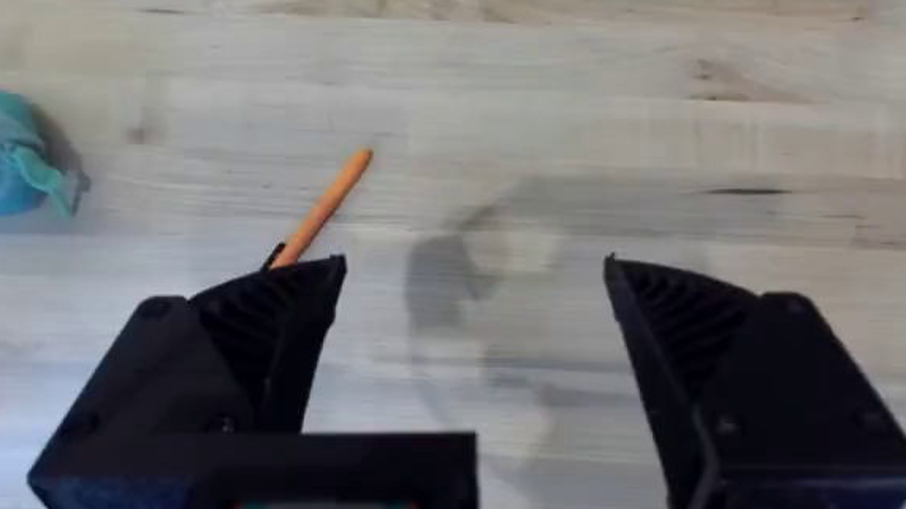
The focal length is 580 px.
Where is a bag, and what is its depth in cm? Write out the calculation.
Pixel: (7, 178)
Edge pixels: (12, 94), (12, 213)
Span in pixels = 213 − 94 = 119 px
Physical span ≈ 7.7 cm
Depth = focal length × physical span / span in pixels = 580 × 7.7 / 119 = 37.5 cm
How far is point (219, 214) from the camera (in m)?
0.387
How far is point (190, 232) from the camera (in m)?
0.387
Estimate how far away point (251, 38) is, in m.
0.387
